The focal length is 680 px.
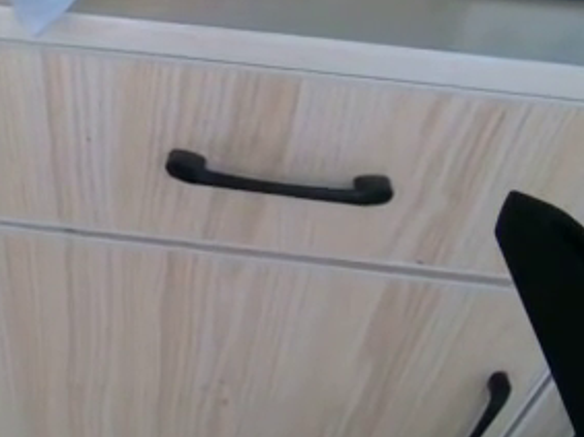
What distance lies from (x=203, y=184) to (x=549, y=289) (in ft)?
0.975

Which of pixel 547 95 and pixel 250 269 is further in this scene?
pixel 250 269

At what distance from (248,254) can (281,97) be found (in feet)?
0.396

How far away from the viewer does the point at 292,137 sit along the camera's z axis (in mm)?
404

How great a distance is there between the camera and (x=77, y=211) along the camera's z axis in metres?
0.435

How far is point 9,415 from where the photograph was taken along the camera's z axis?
588 millimetres

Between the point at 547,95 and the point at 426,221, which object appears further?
the point at 426,221

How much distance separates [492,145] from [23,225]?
297mm

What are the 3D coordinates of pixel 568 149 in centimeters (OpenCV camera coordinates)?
(15.6, -3.8, 41.5)

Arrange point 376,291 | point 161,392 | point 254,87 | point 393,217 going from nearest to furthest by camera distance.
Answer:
point 254,87, point 393,217, point 376,291, point 161,392

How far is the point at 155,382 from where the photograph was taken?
55.3 centimetres

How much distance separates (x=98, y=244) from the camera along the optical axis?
17.89 inches

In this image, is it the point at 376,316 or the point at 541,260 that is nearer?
the point at 541,260

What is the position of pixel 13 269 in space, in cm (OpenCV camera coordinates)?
(-19.7, 3.7, 46.9)

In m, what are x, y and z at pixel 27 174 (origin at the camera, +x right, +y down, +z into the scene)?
(-0.165, -0.028, 0.416)

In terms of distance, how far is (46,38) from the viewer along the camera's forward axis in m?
0.353

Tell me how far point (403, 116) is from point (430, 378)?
241 mm

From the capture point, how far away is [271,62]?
367mm

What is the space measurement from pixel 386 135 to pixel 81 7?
7.21 inches

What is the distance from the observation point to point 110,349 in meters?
0.525

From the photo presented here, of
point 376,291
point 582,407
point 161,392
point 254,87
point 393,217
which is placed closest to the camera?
point 582,407

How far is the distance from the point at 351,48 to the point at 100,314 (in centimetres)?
27.2

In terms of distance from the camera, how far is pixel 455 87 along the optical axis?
0.387 metres
